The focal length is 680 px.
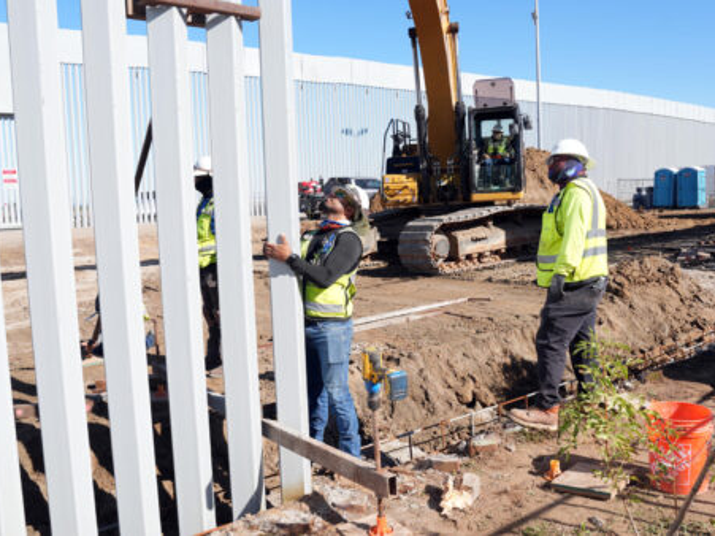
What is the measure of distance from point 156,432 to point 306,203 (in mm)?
18005

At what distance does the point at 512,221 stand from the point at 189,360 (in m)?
12.5

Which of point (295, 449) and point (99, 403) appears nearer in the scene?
point (295, 449)

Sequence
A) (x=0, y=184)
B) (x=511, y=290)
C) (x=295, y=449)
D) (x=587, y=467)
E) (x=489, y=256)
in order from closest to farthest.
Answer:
(x=295, y=449), (x=587, y=467), (x=511, y=290), (x=489, y=256), (x=0, y=184)

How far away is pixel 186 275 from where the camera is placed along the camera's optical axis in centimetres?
320

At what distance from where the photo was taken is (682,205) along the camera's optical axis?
103ft

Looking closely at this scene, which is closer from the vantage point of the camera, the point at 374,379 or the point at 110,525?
the point at 374,379

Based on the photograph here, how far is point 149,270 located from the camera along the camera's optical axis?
13.3m

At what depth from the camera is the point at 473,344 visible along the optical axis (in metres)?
7.50

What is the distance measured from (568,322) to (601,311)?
4.00 meters

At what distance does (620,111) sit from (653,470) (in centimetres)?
4395

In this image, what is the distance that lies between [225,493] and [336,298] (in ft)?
6.58

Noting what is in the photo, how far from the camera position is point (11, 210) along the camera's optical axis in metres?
20.5

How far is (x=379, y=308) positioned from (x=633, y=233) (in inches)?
547

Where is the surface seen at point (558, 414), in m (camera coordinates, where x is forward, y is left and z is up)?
(4.66, -1.37, -1.00)

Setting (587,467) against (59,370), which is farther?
(587,467)

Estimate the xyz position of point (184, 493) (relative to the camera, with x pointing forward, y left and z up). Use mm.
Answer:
(3401, 859, -1123)

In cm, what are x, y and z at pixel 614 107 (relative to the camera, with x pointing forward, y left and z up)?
(4302, -1612, 1010)

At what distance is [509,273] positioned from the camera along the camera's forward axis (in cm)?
1247

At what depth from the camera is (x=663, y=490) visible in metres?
3.95

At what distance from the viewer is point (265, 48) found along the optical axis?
3411 mm

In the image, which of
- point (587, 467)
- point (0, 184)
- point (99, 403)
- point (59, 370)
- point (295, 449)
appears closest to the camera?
point (59, 370)

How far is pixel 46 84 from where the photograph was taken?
8.99 ft
